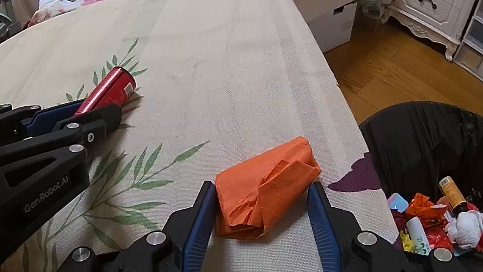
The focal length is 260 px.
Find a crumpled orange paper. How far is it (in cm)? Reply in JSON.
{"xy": [267, 190], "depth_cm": 10.9}
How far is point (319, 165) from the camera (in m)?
0.137
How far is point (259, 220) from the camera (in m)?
0.106
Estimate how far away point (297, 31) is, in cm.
22.2
